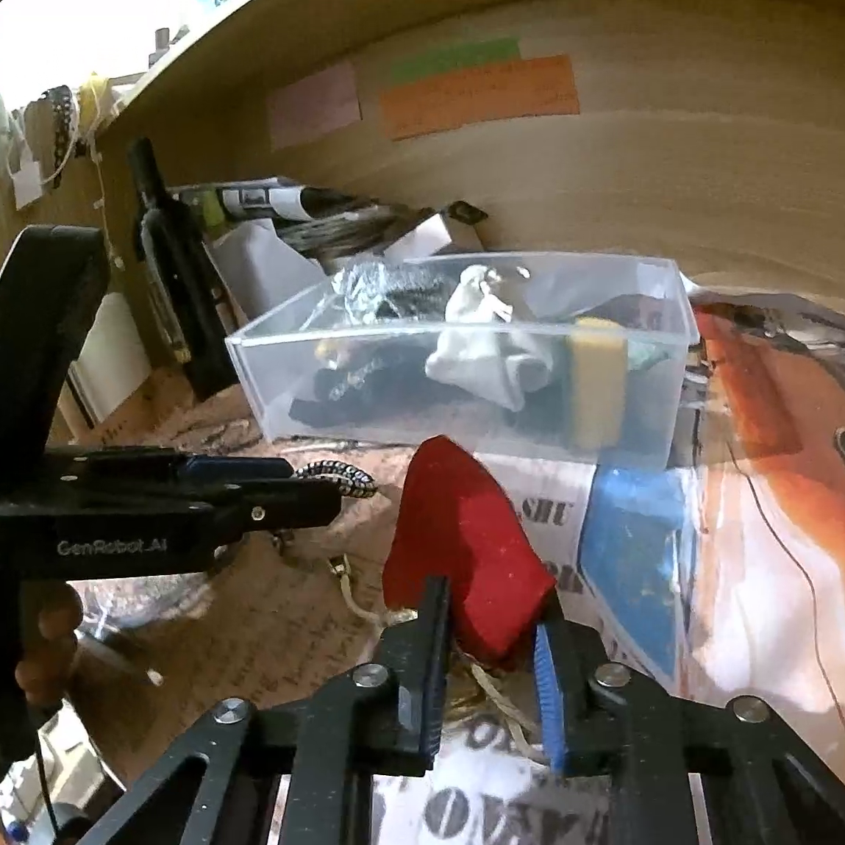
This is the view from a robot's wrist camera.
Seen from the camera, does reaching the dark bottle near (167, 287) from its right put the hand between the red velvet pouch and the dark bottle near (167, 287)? yes
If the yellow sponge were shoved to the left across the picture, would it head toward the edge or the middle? the middle
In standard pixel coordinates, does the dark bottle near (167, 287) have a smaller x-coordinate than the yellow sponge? yes
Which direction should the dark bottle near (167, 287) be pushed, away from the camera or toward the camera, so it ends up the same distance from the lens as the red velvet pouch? toward the camera
